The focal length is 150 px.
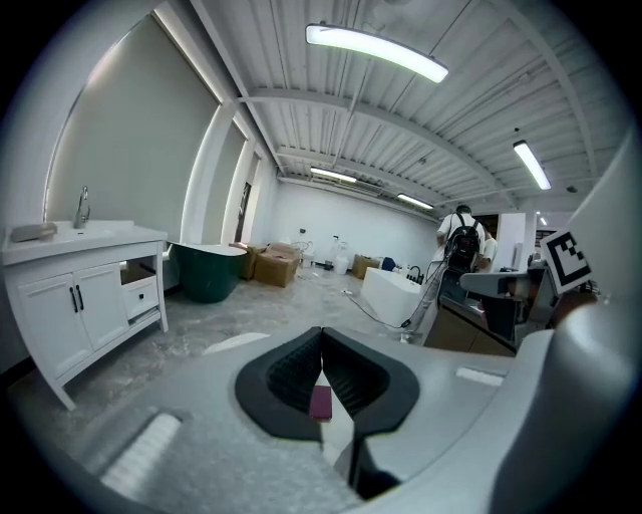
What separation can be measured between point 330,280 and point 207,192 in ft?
9.374

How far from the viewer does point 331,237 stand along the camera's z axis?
4720 millimetres

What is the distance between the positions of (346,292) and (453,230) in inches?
81.21

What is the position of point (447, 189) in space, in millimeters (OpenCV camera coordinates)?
(3158, -1677, 2907)

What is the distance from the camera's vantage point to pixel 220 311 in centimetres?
133.6

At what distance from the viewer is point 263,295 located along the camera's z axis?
195.4 centimetres

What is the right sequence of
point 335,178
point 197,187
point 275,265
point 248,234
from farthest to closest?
point 335,178 > point 248,234 > point 275,265 > point 197,187

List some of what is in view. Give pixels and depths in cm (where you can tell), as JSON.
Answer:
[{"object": "backpack", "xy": [461, 236]}, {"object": "white vanity", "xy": [80, 291]}, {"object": "dark green tub", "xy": [206, 271], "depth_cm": 121.1}, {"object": "book", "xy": [320, 402]}]

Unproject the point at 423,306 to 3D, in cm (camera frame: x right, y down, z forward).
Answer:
(108.1, 51.5, 135.9)

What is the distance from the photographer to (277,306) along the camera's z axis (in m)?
1.764

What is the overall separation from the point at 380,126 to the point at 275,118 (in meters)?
1.737

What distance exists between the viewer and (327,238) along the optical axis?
185.68 inches

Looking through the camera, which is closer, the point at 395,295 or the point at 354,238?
the point at 395,295

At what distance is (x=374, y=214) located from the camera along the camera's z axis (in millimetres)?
4670

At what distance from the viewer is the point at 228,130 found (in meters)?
1.508

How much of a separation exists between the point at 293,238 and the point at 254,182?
2015 mm

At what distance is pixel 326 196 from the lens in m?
4.530

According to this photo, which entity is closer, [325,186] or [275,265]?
[275,265]
